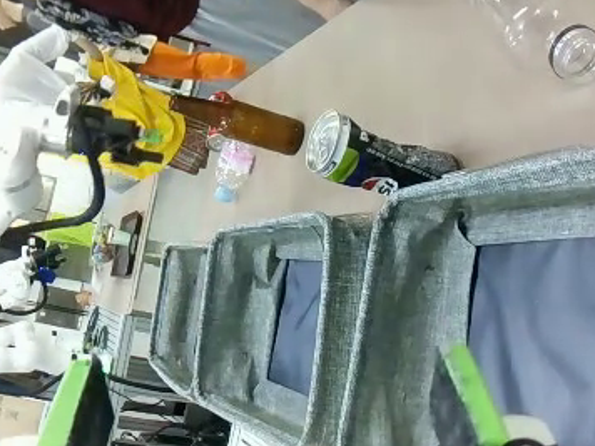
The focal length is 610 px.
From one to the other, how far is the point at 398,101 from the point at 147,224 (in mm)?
1907

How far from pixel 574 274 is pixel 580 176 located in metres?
0.092

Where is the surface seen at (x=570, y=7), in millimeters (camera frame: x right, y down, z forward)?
(221, -170, 430)

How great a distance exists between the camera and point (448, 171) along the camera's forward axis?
0.513m

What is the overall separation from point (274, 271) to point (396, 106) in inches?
10.68

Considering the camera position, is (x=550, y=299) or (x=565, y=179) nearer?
(x=565, y=179)

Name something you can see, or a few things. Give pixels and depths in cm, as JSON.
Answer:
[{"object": "black-blue can", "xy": [380, 154], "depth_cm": 48.4}]

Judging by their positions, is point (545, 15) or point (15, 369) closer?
point (545, 15)

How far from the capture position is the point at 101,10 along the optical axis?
2.004 m

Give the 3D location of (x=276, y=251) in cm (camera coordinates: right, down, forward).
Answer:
(-2.7, 3.7, 78.2)

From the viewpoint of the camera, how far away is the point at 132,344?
2.265m

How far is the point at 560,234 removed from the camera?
39.2cm

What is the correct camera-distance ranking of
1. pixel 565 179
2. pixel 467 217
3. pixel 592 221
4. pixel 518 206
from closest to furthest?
1. pixel 565 179
2. pixel 592 221
3. pixel 518 206
4. pixel 467 217

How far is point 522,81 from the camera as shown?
18.53 inches

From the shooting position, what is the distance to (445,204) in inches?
17.77

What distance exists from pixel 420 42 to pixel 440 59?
0.052 meters

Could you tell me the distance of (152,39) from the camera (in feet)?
7.796

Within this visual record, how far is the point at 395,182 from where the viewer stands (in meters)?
0.505
